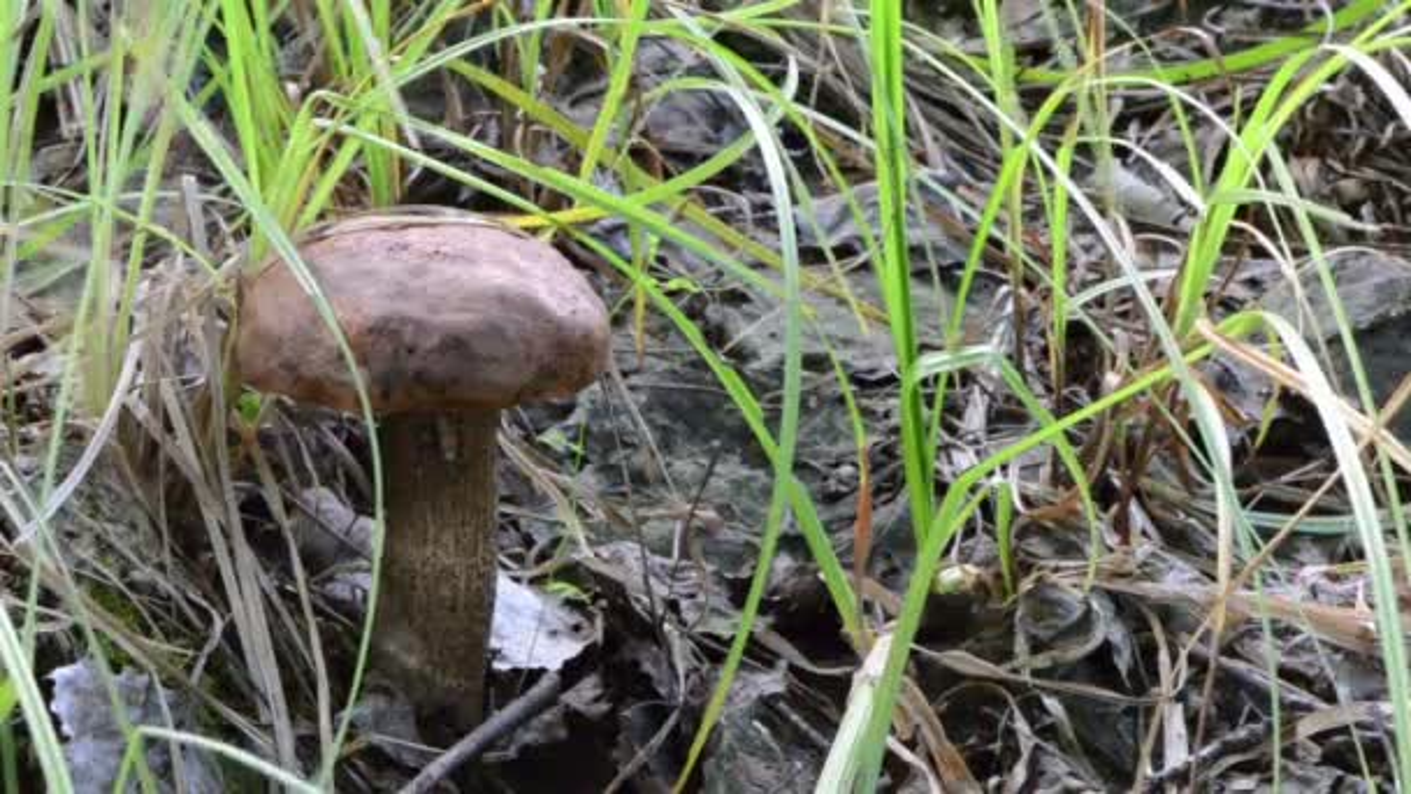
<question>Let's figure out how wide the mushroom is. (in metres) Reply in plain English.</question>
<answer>0.08 metres or so.</answer>
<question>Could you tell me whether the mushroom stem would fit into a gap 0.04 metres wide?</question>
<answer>Yep</answer>
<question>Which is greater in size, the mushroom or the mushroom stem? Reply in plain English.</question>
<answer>The bigger one is the mushroom.</answer>
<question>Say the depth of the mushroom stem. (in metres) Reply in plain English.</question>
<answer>Around 0.65 metres.</answer>
